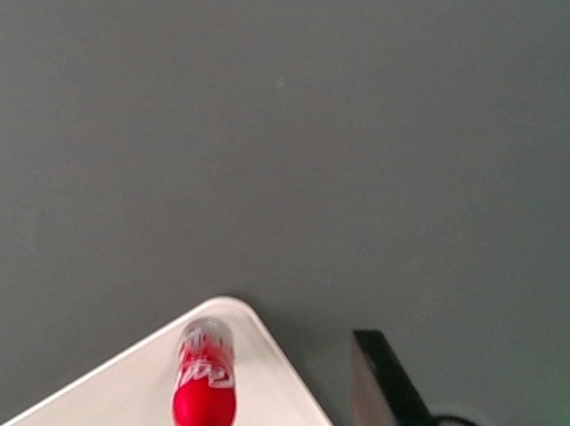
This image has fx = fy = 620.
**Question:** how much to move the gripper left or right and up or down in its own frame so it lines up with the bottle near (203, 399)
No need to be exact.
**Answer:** 1 cm right; 18 cm down

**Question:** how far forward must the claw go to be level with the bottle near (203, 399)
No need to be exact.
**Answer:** 26 cm

